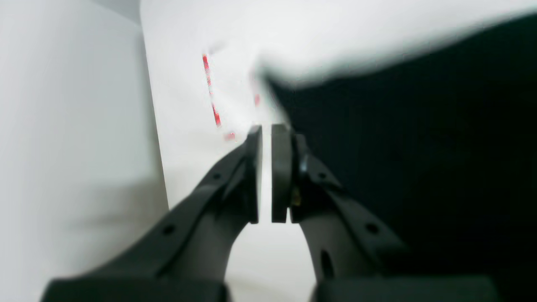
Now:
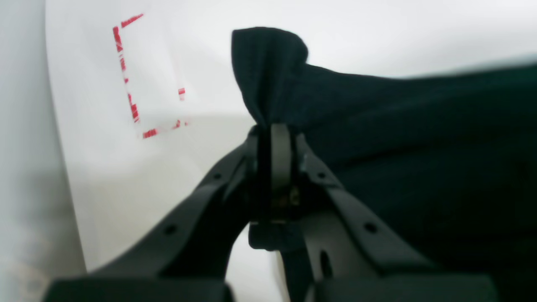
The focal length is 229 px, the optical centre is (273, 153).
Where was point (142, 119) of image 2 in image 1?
[223, 124]
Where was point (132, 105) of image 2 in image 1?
[215, 114]
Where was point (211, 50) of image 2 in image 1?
[281, 63]
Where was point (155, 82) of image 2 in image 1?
[234, 94]
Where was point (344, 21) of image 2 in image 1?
[404, 27]
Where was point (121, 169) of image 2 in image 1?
[205, 166]
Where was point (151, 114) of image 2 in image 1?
[230, 120]
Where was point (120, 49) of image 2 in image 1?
[207, 71]
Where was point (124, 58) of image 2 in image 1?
[210, 77]
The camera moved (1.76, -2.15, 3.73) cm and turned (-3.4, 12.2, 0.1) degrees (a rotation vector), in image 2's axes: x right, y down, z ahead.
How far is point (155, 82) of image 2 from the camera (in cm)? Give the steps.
In image 1: (234, 94)
Lens distortion: small
Without the rotation = (234, 94) rotated by (3.4, -12.2, -0.1) degrees = (180, 75)
Disparity in x = 180 - 155 = 25 px
Pixels from centre = 180 - 273 = -93 px
Depth = (focal length × move right - pixels from centre × move ahead) / disparity = (229 × 1.76 - (-93) × 3.73) / 25 = (403.04 - (-346.89)) / 25 = 749.93 / 25 = 30.0 cm
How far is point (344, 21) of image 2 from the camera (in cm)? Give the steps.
In image 1: (404, 27)
Lens distortion: small
Without the rotation = (404, 27) rotated by (3.4, -12.2, -0.1) degrees = (348, 21)
Disparity in x = 348 - 344 = 4 px, too small to triangulate
Estimated depth ≈ 21.3 cm
